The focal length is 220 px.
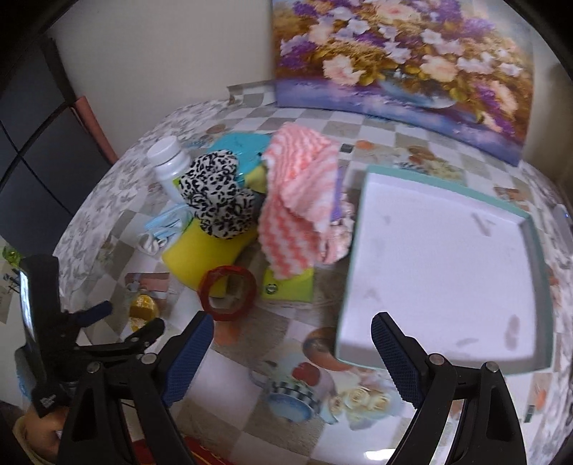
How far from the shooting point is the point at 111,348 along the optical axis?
121 millimetres

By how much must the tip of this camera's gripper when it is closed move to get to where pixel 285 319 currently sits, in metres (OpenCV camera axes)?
(-0.006, 0.028, 0.076)

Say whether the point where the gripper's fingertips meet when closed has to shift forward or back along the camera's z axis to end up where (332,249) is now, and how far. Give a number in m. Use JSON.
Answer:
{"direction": "forward", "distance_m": 0.070}

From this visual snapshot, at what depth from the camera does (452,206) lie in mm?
236

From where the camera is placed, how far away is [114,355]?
4.56 inches

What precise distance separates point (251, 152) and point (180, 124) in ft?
1.60

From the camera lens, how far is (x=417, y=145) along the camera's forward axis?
12.17 inches

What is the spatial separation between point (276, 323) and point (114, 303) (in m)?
0.25

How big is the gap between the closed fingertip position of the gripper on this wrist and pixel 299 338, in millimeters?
79

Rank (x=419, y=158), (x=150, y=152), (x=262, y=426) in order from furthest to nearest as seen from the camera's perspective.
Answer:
(x=419, y=158), (x=150, y=152), (x=262, y=426)

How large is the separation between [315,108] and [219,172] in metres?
0.36

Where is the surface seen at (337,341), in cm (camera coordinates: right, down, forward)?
(3.9, 7.5, 17.1)

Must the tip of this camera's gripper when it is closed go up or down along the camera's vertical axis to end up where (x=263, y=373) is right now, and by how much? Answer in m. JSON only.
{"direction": "down", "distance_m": 0.076}

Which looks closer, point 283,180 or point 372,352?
point 372,352

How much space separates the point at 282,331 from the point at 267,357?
0.093 ft

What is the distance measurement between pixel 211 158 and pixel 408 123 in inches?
15.61

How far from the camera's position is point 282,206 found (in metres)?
0.22

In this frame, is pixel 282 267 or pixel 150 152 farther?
pixel 150 152

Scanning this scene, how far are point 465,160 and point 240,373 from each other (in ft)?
1.55

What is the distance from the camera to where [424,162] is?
11.24 inches

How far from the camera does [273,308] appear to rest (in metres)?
0.21

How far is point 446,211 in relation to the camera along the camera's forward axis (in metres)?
0.23

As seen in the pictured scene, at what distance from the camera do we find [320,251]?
0.19 meters

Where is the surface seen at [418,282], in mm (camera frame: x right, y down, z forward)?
(132, 31, 198)

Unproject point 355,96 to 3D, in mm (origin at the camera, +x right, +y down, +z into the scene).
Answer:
(133, -321, 355)

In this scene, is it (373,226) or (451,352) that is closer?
(451,352)

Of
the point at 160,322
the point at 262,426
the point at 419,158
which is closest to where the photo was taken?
the point at 262,426
